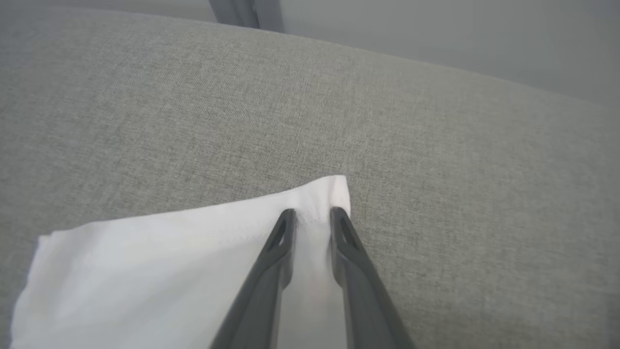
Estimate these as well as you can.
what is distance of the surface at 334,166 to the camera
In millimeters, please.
About 102 millimeters.
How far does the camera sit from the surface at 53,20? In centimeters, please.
I'd estimate 13.9 centimeters.
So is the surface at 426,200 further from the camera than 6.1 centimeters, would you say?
yes
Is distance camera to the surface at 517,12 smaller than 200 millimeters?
no
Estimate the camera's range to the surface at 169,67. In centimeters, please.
The surface at 169,67 sits about 12.2 centimeters away.
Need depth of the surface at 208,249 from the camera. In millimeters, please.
About 89 millimeters.
